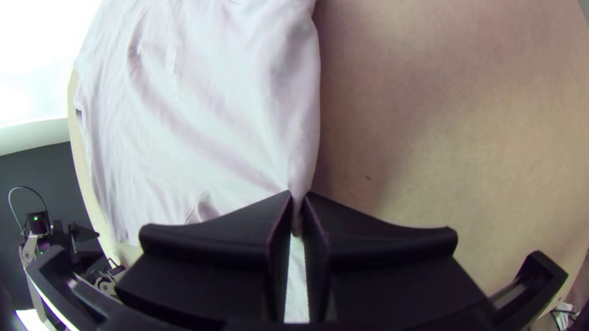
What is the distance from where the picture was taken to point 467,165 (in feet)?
0.367

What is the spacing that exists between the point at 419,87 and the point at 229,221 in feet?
0.409

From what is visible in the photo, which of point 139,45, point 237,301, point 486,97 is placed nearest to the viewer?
point 237,301

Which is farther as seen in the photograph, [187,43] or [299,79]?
[187,43]

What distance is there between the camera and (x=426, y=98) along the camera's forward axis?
113 millimetres

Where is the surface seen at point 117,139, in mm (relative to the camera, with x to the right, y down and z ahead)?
(-280, -31, 265)

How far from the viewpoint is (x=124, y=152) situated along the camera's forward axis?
260 millimetres

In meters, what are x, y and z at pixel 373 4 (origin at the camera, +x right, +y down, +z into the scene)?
(0.051, -0.102, 0.108)

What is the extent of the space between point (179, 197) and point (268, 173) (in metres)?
0.118

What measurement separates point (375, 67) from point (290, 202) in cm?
9.5

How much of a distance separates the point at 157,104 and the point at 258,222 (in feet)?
0.689

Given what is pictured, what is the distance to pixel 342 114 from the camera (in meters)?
0.136

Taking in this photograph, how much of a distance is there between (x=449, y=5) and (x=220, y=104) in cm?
18.2

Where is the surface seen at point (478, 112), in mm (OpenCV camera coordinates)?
(117, -29, 101)

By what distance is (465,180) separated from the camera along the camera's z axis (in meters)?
0.114

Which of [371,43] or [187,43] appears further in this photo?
[187,43]

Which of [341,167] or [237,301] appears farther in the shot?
[341,167]

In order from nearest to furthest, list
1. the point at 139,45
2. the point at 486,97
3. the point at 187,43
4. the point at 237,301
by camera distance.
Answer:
the point at 237,301, the point at 486,97, the point at 187,43, the point at 139,45

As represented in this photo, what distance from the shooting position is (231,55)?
0.479ft

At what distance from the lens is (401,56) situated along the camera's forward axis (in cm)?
11.2

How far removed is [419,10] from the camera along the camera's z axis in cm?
9.7

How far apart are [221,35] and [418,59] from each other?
146 mm

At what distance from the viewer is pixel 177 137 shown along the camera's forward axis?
19.3 centimetres
